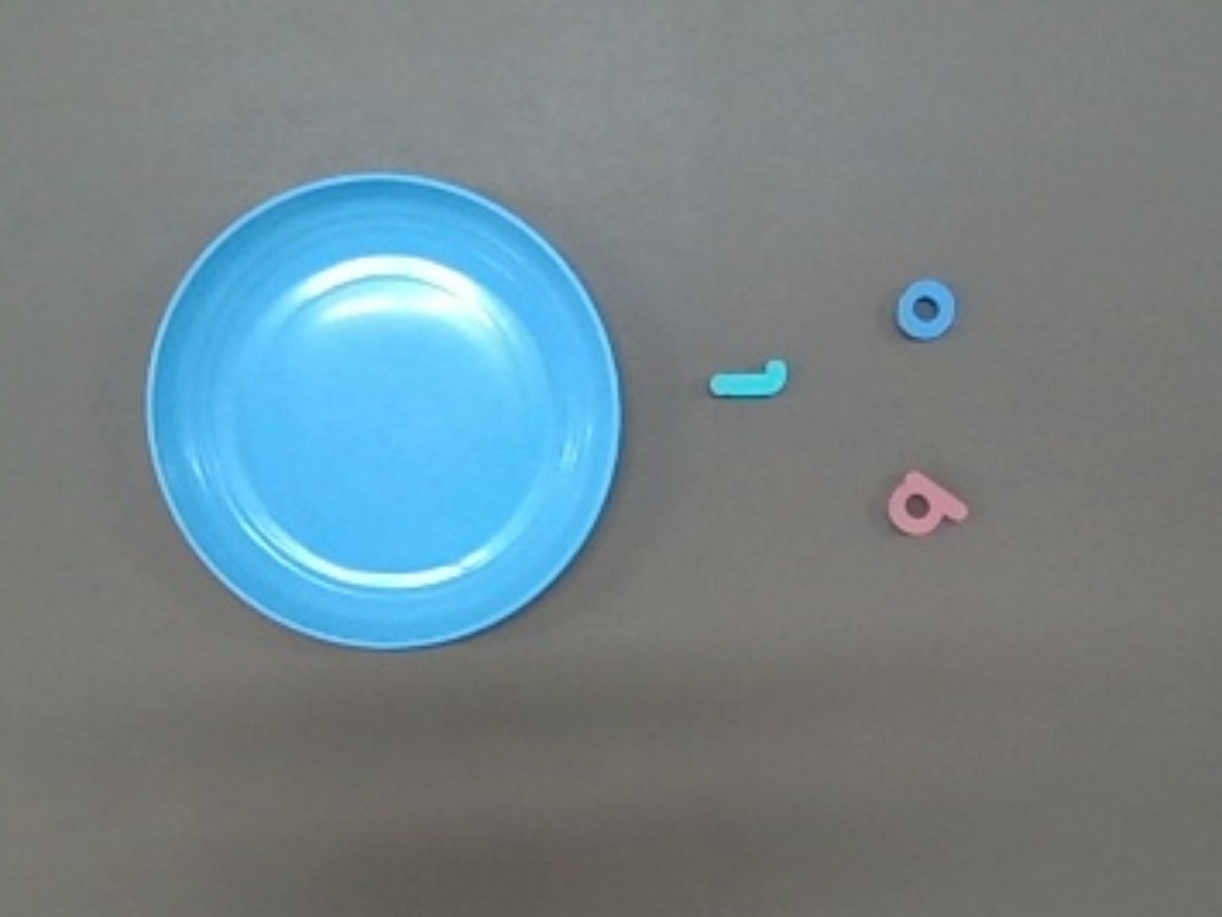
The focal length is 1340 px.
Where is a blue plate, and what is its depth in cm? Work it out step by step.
Location: (389, 410)
Opposite edges: (145, 413), (623, 413)
Size in pixels = 623 - 145 = 478 px
Real size: about 19.9 cm
Distance = focal length * real size / size in pixels = 1340 * 19.9 / 478 = 55.8 cm
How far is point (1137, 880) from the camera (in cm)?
61.8
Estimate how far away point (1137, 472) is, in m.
0.589
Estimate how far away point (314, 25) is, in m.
0.555
